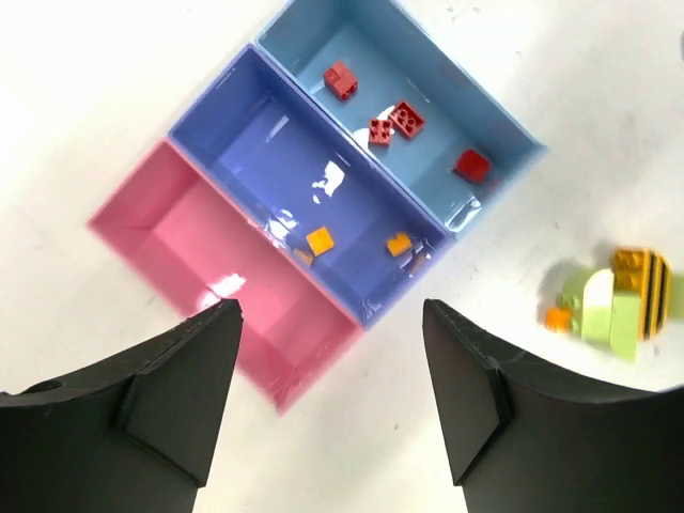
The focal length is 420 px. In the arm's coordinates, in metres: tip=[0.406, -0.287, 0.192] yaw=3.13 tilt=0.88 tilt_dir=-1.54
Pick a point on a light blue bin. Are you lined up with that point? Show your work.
Light blue bin: at (438, 64)
Where the gripper would land if lowered straight down: (348, 282)
Error right in the image ≈ 0.058 m
Error up in the image ≈ 0.137 m
Image right, in the arm's axes = (cos(yaw), sin(yaw)) = (cos(3.13), sin(3.13)) = (-1.000, 0.012)
Image up, in the arm's axes = (-sin(yaw), cos(yaw)) = (-0.012, -1.000)
Move = error right × image right + error up × image up = 0.058 × (-1.000, 0.012) + 0.137 × (-0.012, -1.000) = (-0.060, -0.136) m
New position = tip + move = (0.406, -0.287) + (-0.060, -0.136) = (0.346, -0.423) m
Distance to move = √((-0.060)² + (-0.136)²) = 0.149 m
Lined up (within 0.02 m)? 0.149 ≥ 0.02, so no
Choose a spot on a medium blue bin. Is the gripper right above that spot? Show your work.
Medium blue bin: at (251, 140)
Where the gripper would land if lowered straight down: (348, 282)
Error right in the image ≈ -0.071 m
Error up in the image ≈ 0.106 m
Image right, in the arm's axes = (cos(yaw), sin(yaw)) = (cos(3.13), sin(3.13)) = (-1.000, 0.012)
Image up, in the arm's axes = (-sin(yaw), cos(yaw)) = (-0.012, -1.000)
Move = error right × image right + error up × image up = -0.071 × (-1.000, 0.012) + 0.106 × (-0.012, -1.000) = (0.070, -0.107) m
New position = tip + move = (0.406, -0.287) + (0.070, -0.107) = (0.476, -0.394) m
Distance to move = √(0.070² + (-0.107)²) = 0.128 m
Lined up (within 0.02 m)? 0.128 ≥ 0.02, so no
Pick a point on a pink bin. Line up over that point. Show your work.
Pink bin: at (193, 241)
Where the gripper would land if lowered straight down: (348, 282)
Error right in the image ≈ -0.117 m
Error up in the image ≈ 0.032 m
Image right, in the arm's axes = (cos(yaw), sin(yaw)) = (cos(3.13), sin(3.13)) = (-1.000, 0.012)
Image up, in the arm's axes = (-sin(yaw), cos(yaw)) = (-0.012, -1.000)
Move = error right × image right + error up × image up = -0.117 × (-1.000, 0.012) + 0.032 × (-0.012, -1.000) = (0.117, -0.033) m
New position = tip + move = (0.406, -0.287) + (0.117, -0.033) = (0.523, -0.320) m
Distance to move = √(0.117² + (-0.033)²) = 0.122 m
Lined up before the move (within 0.02 m)? 0.122 ≥ 0.02, so no
